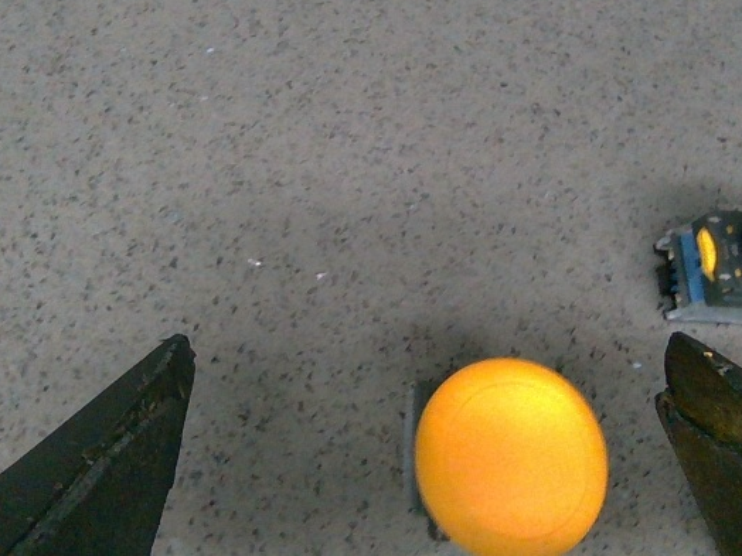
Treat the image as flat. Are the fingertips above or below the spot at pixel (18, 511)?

Above.

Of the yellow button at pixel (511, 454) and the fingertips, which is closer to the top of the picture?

The fingertips.

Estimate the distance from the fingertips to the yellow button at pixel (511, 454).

3 cm.

